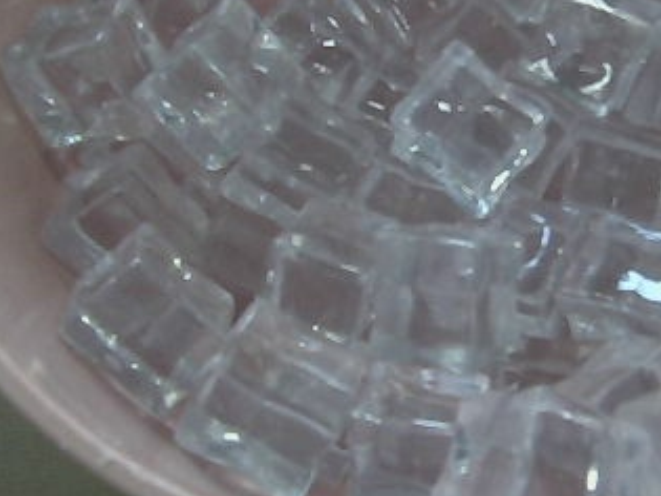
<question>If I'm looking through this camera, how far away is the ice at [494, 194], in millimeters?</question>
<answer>Around 190 mm.</answer>
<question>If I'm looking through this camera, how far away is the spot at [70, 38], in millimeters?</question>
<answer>Around 190 mm.</answer>
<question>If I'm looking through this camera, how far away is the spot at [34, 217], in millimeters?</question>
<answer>Around 187 mm.</answer>
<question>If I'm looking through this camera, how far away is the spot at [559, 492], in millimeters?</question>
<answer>Around 144 mm.</answer>
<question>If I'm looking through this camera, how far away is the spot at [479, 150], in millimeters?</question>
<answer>Around 191 mm.</answer>
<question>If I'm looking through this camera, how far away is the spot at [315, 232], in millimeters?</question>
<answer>Around 189 mm.</answer>
